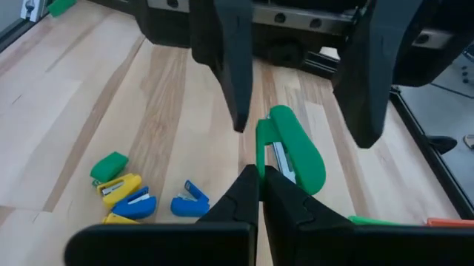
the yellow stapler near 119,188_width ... 2.1 cm
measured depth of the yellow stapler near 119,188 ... 23.4 cm
